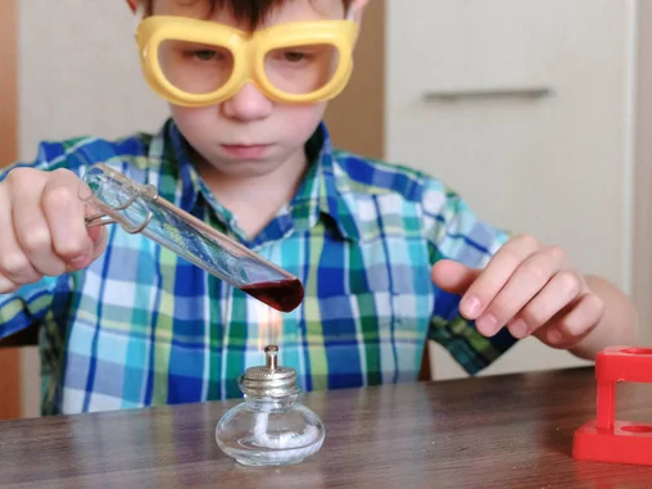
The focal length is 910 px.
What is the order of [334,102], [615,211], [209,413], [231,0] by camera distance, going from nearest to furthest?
1. [209,413]
2. [231,0]
3. [615,211]
4. [334,102]

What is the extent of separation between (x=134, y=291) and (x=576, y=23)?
1293mm

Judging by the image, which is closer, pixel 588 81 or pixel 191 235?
pixel 191 235

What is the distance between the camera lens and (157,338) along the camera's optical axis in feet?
3.36

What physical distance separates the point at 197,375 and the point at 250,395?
448 millimetres

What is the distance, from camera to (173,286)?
1036mm

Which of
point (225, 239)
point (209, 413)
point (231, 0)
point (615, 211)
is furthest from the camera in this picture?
point (615, 211)

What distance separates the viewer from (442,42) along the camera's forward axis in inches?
83.6

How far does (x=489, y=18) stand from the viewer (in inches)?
81.1

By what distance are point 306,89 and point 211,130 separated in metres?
0.11

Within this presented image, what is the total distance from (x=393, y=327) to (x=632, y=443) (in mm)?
498

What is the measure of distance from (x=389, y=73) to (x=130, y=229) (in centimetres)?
169

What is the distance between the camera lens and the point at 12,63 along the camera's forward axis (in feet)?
7.09

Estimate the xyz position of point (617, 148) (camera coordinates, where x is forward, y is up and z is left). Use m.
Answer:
(1.91, 0.20, -0.62)

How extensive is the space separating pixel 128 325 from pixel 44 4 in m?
1.41

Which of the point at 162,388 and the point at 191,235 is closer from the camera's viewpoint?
the point at 191,235

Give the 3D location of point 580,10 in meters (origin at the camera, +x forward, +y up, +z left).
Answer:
(1.93, 0.50, -0.54)

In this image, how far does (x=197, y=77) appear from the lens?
3.13 feet

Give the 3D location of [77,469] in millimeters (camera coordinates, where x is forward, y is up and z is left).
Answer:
(576, -142, 157)

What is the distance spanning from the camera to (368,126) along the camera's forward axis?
277 cm

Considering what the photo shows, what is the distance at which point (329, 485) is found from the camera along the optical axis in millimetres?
540

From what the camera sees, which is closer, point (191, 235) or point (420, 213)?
point (191, 235)

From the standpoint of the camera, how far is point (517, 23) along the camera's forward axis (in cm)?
202
